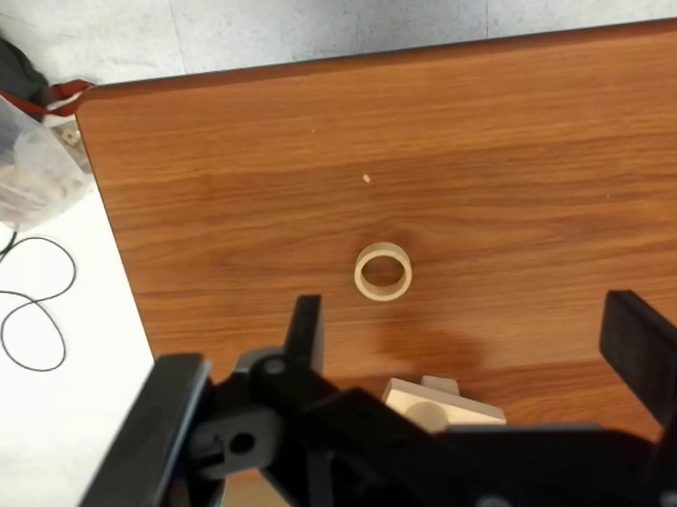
* **d(the wooden table seen at [525, 176], the plastic bag seen at [3, 168]) (inches):** 34.2
* **proximity winner the circular block seen at [383, 293] vs the plastic bag seen at [3, 168]:** circular block
* **distance camera to the point at [29, 94] (inches):** 41.1
* **the wooden table seen at [525, 176] distance from lens (inches):** 13.5
